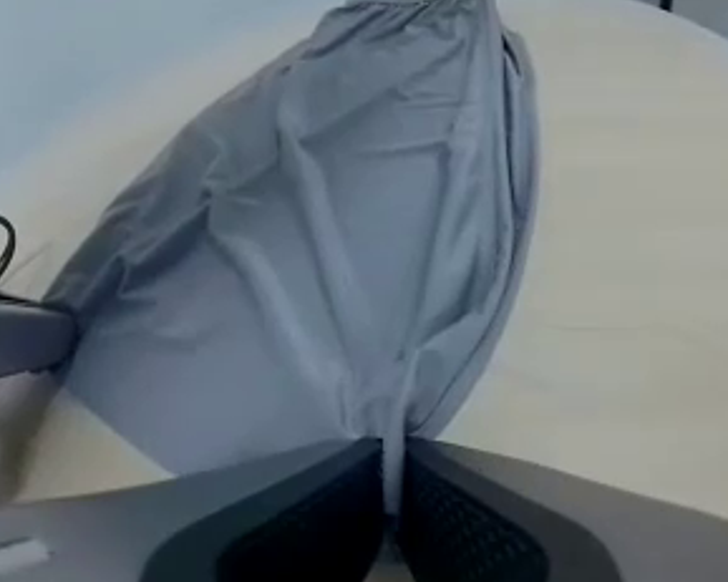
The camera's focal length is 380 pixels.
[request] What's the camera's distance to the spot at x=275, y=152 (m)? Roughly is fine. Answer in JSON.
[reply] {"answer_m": 0.22}
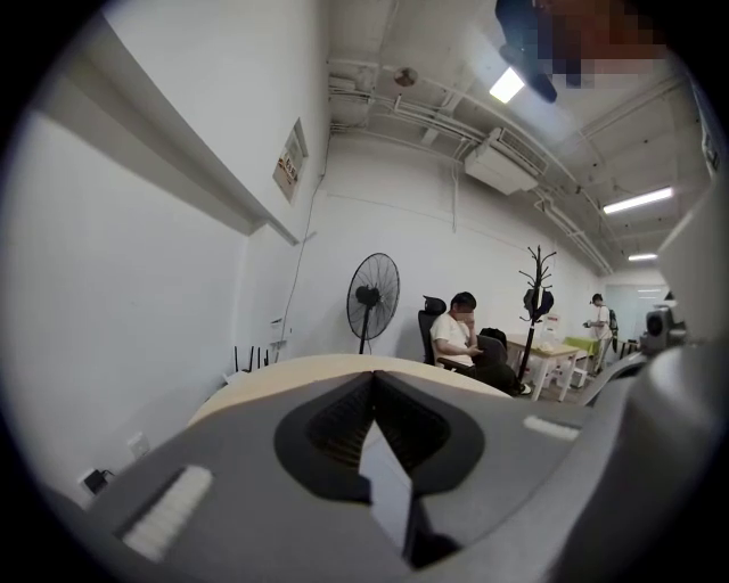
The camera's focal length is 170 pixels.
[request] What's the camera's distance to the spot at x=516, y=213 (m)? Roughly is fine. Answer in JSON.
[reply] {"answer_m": 2.19}
